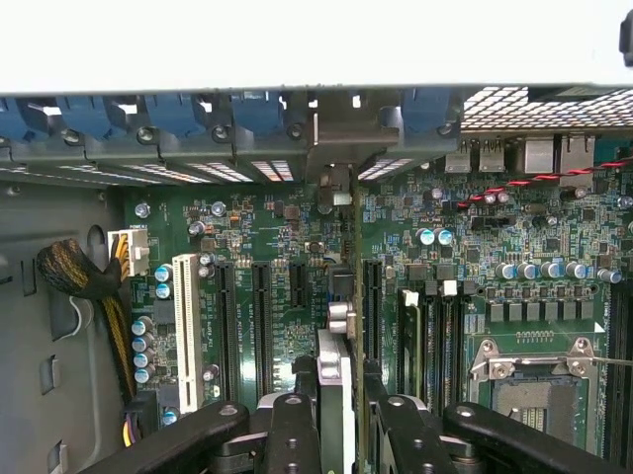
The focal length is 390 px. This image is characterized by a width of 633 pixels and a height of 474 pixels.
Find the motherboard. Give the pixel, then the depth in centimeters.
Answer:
(257, 247), 21.9 centimeters

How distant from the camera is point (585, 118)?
6.49 inches

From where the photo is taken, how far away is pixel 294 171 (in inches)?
6.11

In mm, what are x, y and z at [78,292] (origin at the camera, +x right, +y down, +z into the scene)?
(-94, 20, 153)

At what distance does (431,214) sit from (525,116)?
0.246ft

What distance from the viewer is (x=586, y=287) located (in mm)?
224

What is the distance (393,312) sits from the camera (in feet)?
0.730

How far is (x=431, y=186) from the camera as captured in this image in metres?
0.218

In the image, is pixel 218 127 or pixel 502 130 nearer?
pixel 218 127

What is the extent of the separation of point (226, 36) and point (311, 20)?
0.047 ft

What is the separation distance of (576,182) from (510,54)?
15.6 centimetres

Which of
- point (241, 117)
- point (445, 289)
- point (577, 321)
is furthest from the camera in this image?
point (577, 321)

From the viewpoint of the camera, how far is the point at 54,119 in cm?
10.3

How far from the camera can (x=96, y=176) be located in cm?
15.1

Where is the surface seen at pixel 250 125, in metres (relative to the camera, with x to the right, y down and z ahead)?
(-0.017, -0.030, 0.099)

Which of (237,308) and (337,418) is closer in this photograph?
(337,418)

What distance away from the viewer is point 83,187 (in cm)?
18.3
